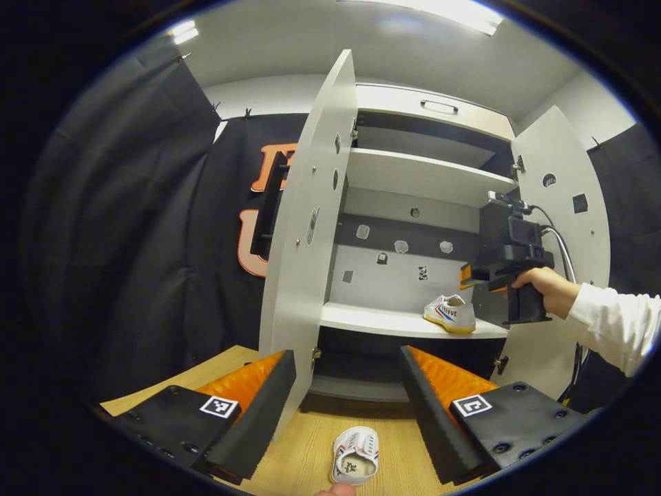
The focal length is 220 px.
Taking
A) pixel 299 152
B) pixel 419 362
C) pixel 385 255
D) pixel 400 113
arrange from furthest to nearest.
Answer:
pixel 385 255
pixel 400 113
pixel 299 152
pixel 419 362

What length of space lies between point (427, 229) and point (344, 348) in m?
0.533

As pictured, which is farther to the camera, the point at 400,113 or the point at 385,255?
the point at 385,255

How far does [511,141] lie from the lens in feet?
1.294

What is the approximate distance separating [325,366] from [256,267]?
557 mm

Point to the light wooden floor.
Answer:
[312, 448]

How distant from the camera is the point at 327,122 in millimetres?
271

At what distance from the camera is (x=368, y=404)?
1.597ft

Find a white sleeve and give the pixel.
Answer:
(619, 327)

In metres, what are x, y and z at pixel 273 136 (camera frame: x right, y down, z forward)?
(-0.304, -0.652, 0.985)

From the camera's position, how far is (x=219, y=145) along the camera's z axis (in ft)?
3.268

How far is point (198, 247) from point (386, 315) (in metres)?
0.850

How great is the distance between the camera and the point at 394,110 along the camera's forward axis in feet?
1.643

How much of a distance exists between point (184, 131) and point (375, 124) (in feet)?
2.858

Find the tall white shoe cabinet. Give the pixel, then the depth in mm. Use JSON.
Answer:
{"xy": [429, 172], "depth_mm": 524}

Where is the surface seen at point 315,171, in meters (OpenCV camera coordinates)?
(-0.020, -0.111, 0.267)

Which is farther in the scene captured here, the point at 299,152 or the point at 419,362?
the point at 299,152

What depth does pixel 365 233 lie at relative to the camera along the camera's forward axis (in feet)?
2.395

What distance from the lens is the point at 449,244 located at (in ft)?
2.220

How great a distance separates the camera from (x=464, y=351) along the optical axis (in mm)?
547
